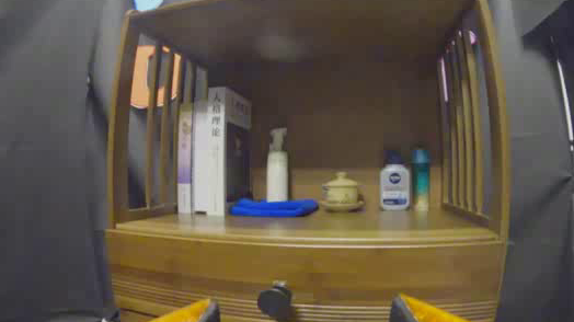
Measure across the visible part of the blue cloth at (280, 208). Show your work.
Actual span: about 15.6 cm
Endpoints: (232, 207), (317, 209)
Apparent span = sqrt((317 - 232)^2 + (209 - 207)^2) = 85 px
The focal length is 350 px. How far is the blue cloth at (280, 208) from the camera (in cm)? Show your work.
Distance = focal length * actual span / apparent span = 350 * 15.6 / 85 = 64.2 cm
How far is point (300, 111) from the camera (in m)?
0.773
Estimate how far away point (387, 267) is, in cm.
38.7
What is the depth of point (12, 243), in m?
0.837
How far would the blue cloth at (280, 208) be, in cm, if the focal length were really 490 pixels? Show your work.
Distance = focal length * actual span / apparent span = 490 * 15.6 / 85 = 89.9 cm
